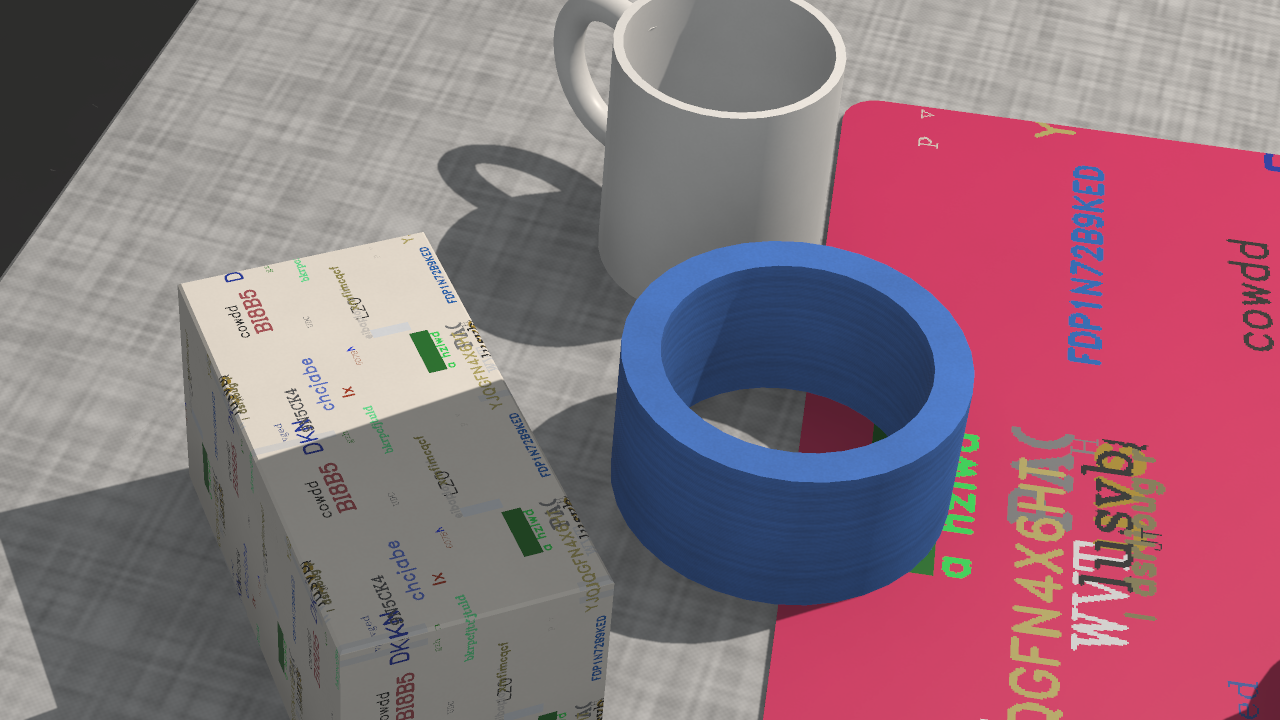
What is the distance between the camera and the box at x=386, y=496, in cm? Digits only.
67.5
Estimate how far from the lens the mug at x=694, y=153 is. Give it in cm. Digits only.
79.9
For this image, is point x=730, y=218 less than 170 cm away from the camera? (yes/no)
yes
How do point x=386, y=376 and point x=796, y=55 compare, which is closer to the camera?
point x=386, y=376
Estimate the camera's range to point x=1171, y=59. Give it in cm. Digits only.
95.8
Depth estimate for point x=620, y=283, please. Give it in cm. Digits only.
84.9
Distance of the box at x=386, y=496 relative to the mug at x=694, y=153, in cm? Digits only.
17.4
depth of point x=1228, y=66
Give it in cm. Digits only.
95.7
